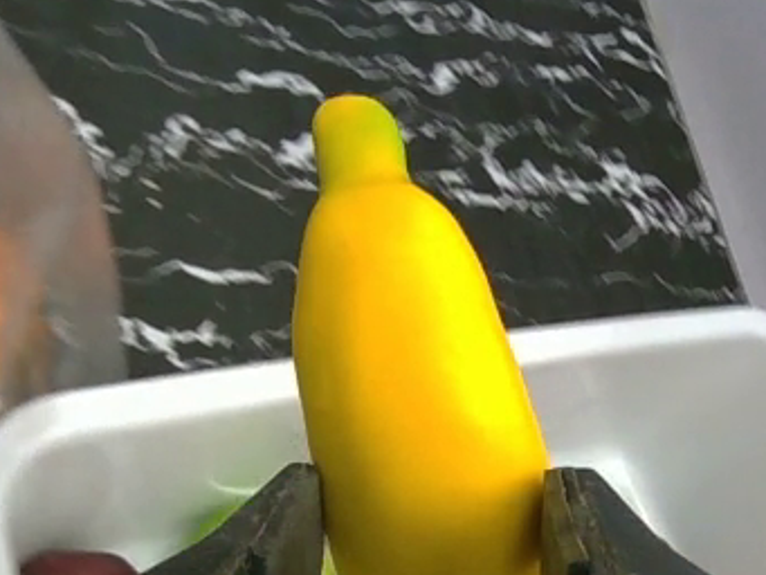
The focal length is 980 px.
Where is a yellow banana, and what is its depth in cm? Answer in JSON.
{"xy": [418, 412], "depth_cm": 13.9}
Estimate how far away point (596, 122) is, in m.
0.756
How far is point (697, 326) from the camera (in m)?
0.491
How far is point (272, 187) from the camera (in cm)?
57.6
